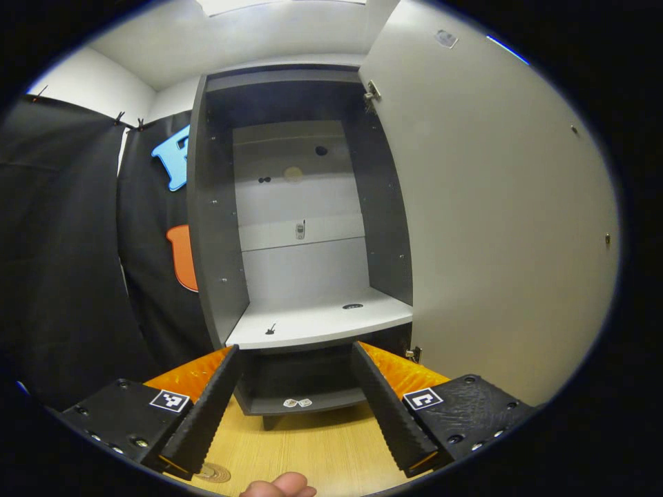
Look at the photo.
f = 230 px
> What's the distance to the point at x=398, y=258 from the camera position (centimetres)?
42.5
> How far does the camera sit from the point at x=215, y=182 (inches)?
14.5
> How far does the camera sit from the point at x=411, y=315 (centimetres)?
34.8
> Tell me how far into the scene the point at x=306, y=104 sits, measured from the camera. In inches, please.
18.0
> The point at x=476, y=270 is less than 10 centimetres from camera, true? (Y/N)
N.
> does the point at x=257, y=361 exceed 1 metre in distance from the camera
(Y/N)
N.
